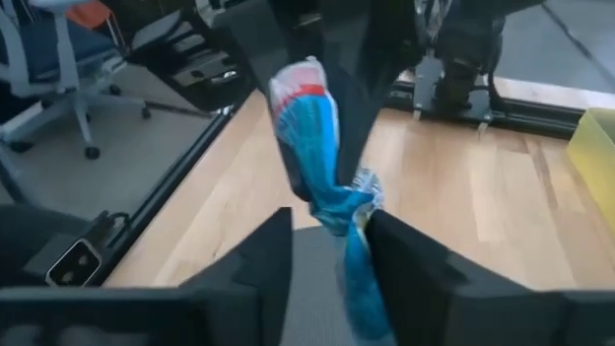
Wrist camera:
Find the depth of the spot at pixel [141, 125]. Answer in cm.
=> 188.1 cm.
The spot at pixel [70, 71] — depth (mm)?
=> 1437 mm.
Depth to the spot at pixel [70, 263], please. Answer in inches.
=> 11.2 in.
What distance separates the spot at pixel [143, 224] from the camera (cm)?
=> 37.3 cm.
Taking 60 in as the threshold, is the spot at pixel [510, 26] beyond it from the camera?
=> Yes.
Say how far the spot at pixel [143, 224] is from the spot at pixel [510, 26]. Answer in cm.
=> 395.3 cm.
